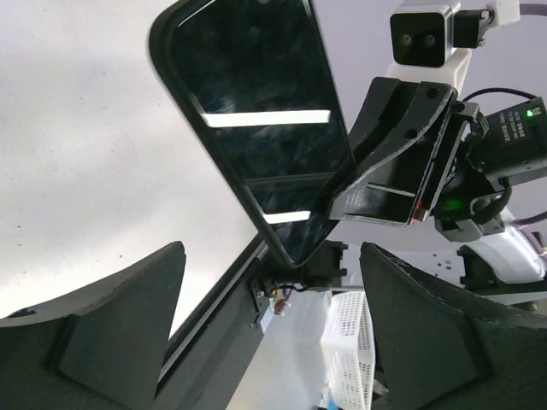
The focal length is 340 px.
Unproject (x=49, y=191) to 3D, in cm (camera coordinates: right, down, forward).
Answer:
(-19.0, -1.6, 27.9)

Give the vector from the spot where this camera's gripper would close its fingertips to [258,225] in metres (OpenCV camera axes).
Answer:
(-0.007, -0.009, 0.019)

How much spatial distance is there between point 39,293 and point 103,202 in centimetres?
9.8

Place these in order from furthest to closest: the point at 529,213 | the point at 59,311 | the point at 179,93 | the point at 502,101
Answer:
the point at 529,213, the point at 502,101, the point at 179,93, the point at 59,311

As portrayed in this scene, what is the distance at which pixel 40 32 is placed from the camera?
280 mm

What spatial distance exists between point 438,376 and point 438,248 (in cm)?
87.1

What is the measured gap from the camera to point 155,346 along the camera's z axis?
0.370ft

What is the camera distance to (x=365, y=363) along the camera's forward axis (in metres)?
1.074

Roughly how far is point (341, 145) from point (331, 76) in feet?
0.134

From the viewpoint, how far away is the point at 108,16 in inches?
13.59

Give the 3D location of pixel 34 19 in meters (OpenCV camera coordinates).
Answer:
(-0.201, -0.159, 0.276)

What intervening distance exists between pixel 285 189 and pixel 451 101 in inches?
5.63

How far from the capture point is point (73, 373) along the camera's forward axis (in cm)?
6.8

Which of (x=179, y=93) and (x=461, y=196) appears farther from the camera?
(x=461, y=196)

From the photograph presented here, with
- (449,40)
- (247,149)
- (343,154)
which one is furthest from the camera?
(449,40)

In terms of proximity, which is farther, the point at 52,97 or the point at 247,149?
the point at 52,97

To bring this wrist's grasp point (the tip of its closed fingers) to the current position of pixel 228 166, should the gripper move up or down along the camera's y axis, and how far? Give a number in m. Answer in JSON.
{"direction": "up", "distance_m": 0.035}

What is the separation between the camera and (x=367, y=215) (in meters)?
0.228

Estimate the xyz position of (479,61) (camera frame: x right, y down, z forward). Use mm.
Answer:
(402, -295, 656)

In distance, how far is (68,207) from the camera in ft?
0.963

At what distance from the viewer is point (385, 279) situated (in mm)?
114

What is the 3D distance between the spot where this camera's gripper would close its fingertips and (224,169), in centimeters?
4.0

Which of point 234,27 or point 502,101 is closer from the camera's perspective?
point 234,27

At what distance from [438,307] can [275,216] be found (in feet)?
0.335

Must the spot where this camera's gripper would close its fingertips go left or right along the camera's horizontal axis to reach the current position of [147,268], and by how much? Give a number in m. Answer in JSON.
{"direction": "left", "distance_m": 0.040}

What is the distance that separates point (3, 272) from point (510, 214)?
50.7cm

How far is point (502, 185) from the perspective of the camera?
307 millimetres
